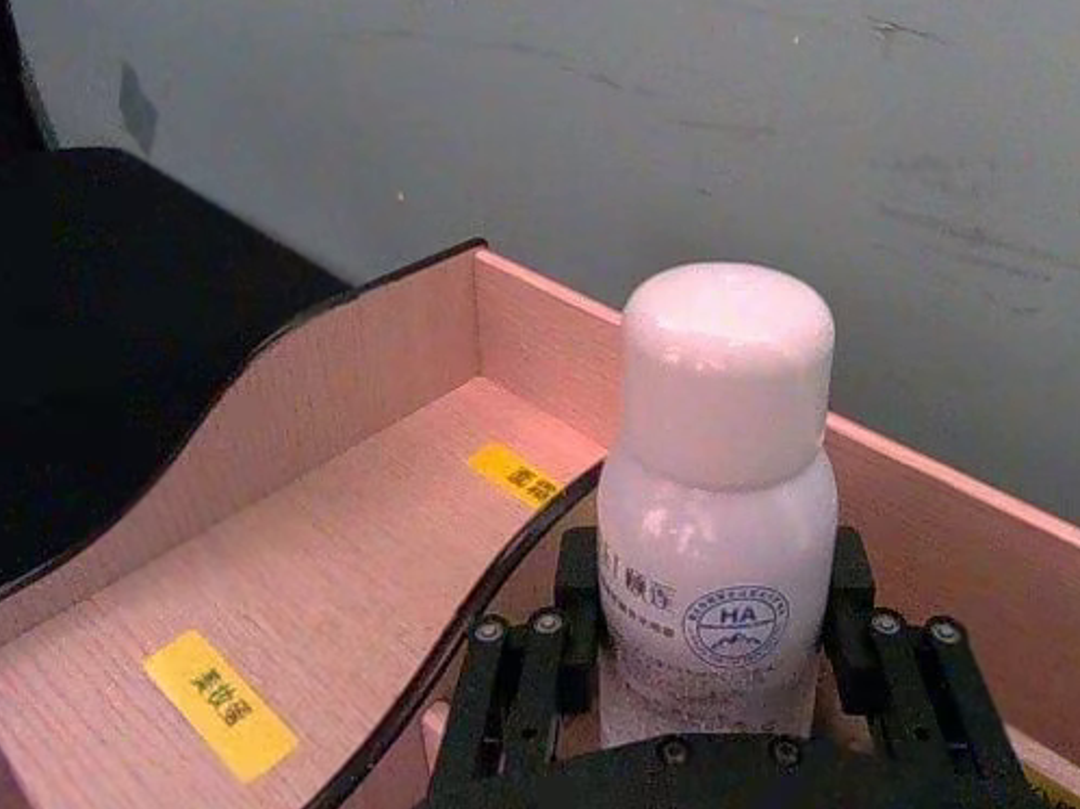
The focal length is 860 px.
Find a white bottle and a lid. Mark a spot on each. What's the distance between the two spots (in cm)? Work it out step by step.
White bottle: pixel (716, 484), depth: about 12.6 cm
Lid: pixel (727, 339), depth: about 12.0 cm
Difference across the image: about 2.2 cm
Depth difference = 12.6 - 12.0 = 0.6 cm
Total distance = sqrt(difference across the image^2 + depth difference^2) = sqrt(2.2^2 + 0.6^2) = 2.3 cm
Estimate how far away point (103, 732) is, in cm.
20.1
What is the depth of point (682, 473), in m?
0.126
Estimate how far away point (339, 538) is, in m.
0.256
